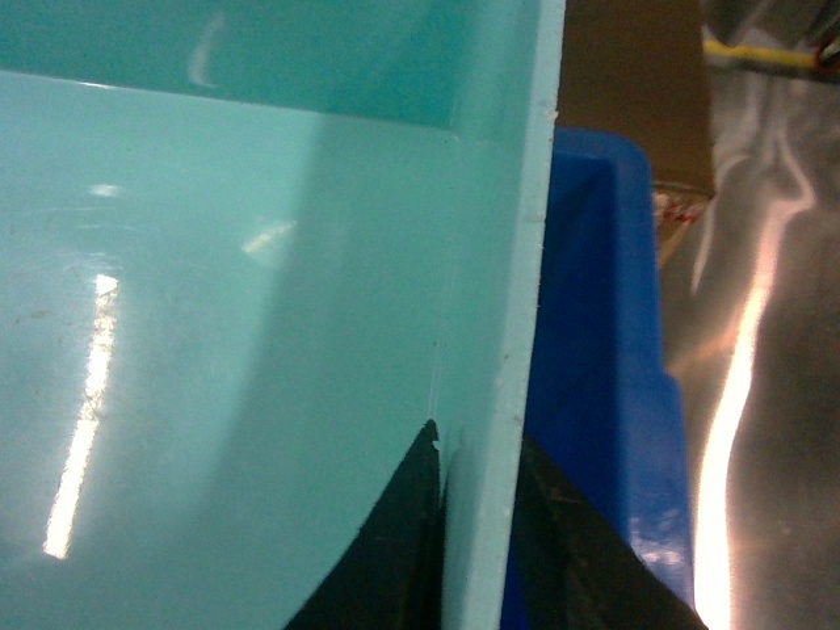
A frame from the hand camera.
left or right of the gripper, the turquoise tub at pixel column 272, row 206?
left
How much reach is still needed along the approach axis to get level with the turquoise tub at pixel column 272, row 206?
0.09 metres
